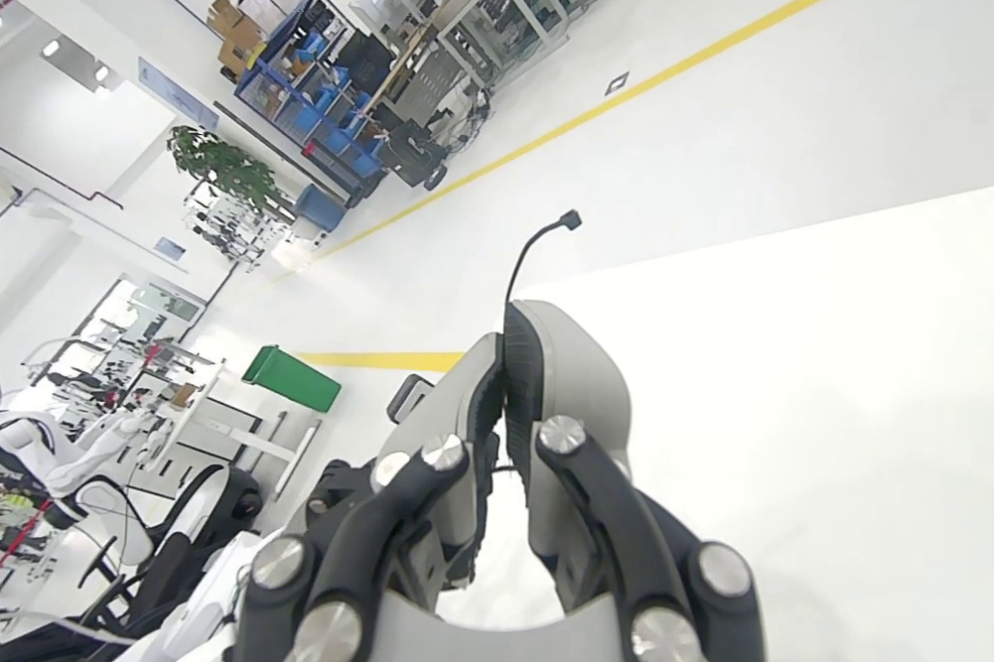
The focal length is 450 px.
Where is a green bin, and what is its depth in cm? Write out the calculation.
Position in the image: (275, 371)
Edges: (255, 360), (332, 403)
Span in pixels = sqrt((332 - 255)^2 + (403 - 360)^2) = 88 px
Actual span ≈ 49.3 cm
Distance from the camera = focal length * actual span / span in pixels = 450 * 49.3 / 88 = 252.1 cm
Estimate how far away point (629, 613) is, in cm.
6.0
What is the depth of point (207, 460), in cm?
300.2
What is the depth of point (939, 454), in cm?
24.1
